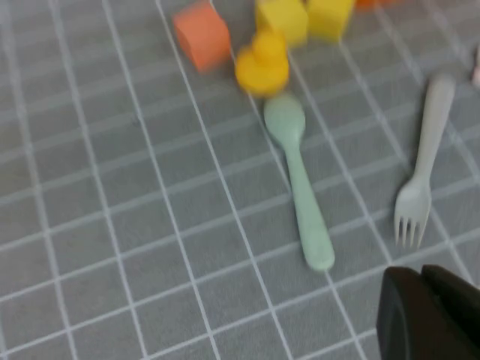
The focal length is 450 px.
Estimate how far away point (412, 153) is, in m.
0.394
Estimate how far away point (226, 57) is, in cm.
43.2
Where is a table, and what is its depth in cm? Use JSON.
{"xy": [112, 225], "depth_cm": 38.3}
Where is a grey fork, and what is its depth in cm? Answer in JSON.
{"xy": [421, 169], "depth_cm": 38.4}
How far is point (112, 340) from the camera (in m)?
0.350
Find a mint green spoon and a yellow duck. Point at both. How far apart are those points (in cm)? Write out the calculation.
Mint green spoon: at (298, 184), depth ≈ 38.4 cm
Yellow duck: at (262, 64), depth ≈ 40.4 cm
Gap across the image ≈ 11.1 cm
Depth gap = 40.4 - 38.4 = 2.0 cm
Distance = sqrt(gap across the image^2 + depth gap^2) = sqrt(11.1^2 + 2.0^2) = 11.3 cm
